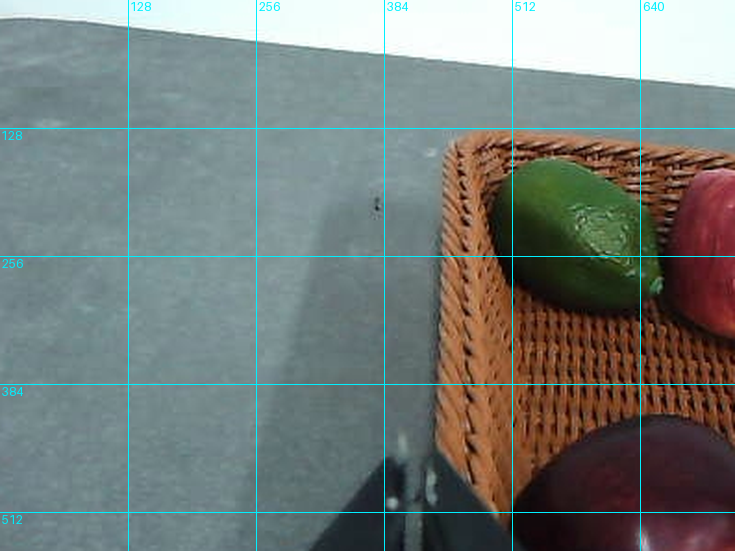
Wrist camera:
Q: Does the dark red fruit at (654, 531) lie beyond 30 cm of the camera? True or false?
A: False
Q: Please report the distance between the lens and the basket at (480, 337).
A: 25.5 cm
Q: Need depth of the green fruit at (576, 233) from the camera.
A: 34.5 cm
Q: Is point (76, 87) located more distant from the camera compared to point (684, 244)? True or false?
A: True
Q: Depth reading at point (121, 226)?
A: 43.4 cm
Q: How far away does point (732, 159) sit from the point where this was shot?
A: 39.7 cm
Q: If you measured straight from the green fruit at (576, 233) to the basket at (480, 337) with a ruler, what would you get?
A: 11.1 cm
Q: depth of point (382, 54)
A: 72.2 cm
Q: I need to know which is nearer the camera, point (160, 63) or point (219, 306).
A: Point (219, 306)
